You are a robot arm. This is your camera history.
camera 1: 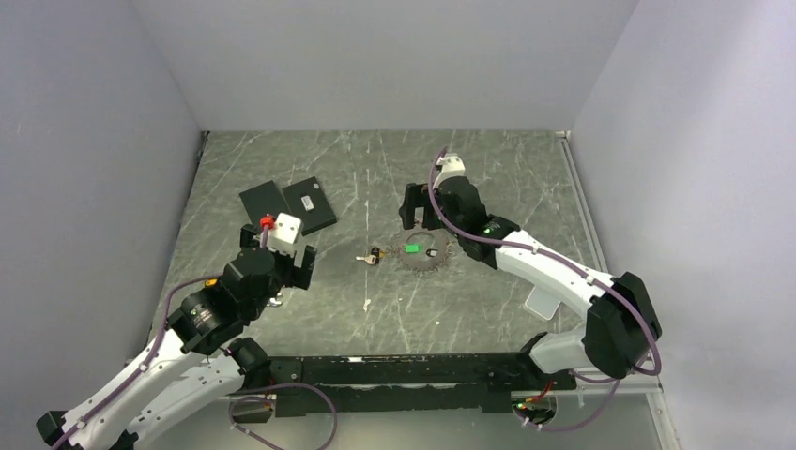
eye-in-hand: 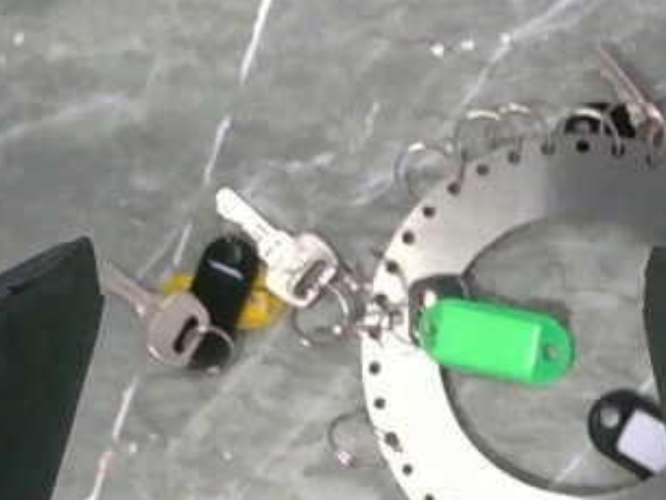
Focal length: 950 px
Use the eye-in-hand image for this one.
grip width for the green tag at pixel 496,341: 24 millimeters
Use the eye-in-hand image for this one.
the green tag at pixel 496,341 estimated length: 51 millimeters
